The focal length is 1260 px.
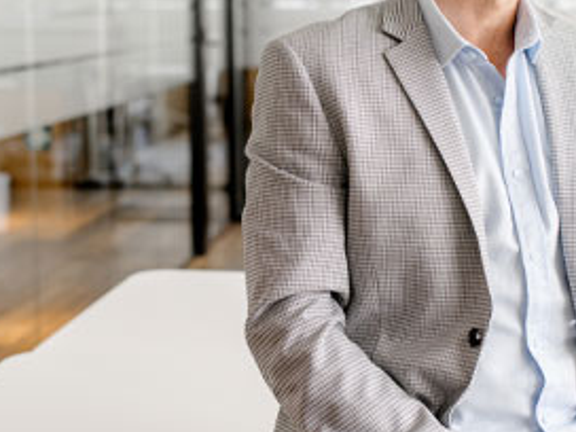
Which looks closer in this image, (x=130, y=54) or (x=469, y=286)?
(x=469, y=286)

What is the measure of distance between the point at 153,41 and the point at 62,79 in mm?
1357

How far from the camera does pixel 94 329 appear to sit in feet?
8.40

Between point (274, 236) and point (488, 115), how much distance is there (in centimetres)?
34

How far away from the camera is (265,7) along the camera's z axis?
757 centimetres

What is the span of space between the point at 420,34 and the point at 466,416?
0.51 metres

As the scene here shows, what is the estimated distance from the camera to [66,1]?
4.73 metres

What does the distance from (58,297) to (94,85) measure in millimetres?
902

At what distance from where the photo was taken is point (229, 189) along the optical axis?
7.64 meters

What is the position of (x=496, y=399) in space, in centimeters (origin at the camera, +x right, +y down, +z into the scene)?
(27, 24, 163)

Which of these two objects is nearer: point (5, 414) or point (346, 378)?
point (346, 378)

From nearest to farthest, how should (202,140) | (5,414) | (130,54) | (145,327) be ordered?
(5,414)
(145,327)
(130,54)
(202,140)

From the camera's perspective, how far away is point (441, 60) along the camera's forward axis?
5.57 feet

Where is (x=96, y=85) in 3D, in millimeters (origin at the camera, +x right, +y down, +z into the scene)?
(-779, -531, 5143)

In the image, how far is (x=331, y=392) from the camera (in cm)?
155

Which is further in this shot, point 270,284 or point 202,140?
point 202,140

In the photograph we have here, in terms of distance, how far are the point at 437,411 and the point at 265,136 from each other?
1.37ft

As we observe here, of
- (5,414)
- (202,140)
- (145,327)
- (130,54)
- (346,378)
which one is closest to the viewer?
(346,378)

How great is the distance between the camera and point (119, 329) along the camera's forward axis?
8.40ft

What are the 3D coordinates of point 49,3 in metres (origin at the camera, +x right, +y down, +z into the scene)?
(-0.86, -0.77, 4.55)

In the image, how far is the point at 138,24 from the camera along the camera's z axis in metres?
5.75

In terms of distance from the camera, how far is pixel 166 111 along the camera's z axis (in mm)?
6293

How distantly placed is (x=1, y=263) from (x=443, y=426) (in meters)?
2.90
